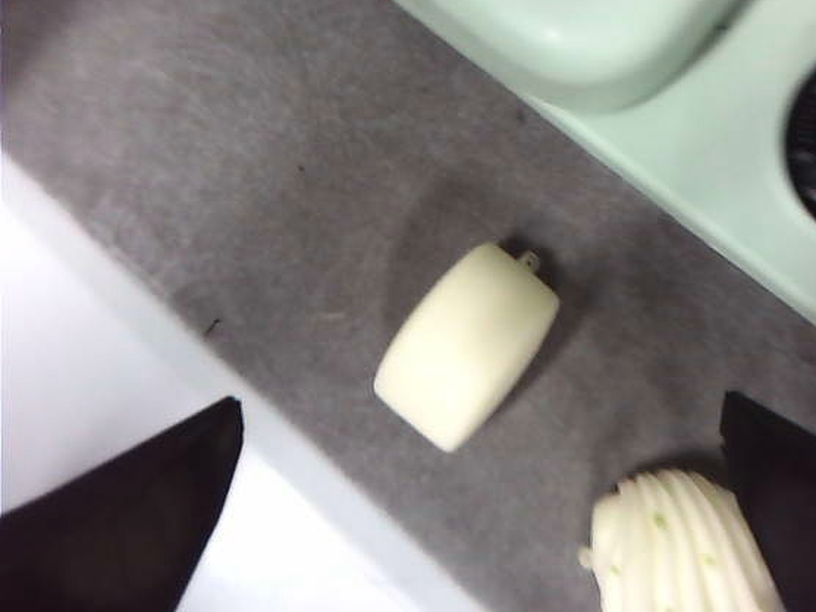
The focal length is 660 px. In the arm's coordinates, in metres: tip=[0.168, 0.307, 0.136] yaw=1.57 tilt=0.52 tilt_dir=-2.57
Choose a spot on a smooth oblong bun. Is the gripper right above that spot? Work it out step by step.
Smooth oblong bun: at (465, 342)
Where the gripper would land: (576, 364)
Offset right in the image ≈ -0.025 m
Offset up in the image ≈ 0.009 m
Image right, in the arm's axes = (cos(yaw), sin(yaw)) = (cos(1.57), sin(1.57)) = (0.001, 1.000)
Image up, in the arm's axes = (-sin(yaw), cos(yaw)) = (-1.000, 0.001)
Move = offset right × image right + offset up × image up = -0.025 × (0.001, 1.000) + 0.009 × (-1.000, 0.001) = (-0.009, -0.025) m
New position = tip + move = (0.168, 0.307) + (-0.009, -0.025) = (0.159, 0.282) m
Distance to move = √((-0.009)² + (-0.025)²) = 0.027 m
Lined up (within 0.02 m)? 0.027 ≥ 0.02, so no
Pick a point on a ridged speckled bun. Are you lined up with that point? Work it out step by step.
Ridged speckled bun: at (678, 545)
Where the gripper would land: (576, 364)
Offset right in the image ≈ 0.033 m
Offset up in the image ≈ -0.047 m
Image right, in the arm's axes = (cos(yaw), sin(yaw)) = (cos(1.57), sin(1.57)) = (0.001, 1.000)
Image up, in the arm's axes = (-sin(yaw), cos(yaw)) = (-1.000, 0.001)
Move = offset right × image right + offset up × image up = 0.033 × (0.001, 1.000) + (-0.047) × (-1.000, 0.001) = (0.047, 0.033) m
New position = tip + move = (0.168, 0.307) + (0.047, 0.033) = (0.215, 0.340) m
Distance to move = √(0.047² + 0.033²) = 0.057 m
Lined up (within 0.02 m)? 0.057 ≥ 0.02, so no
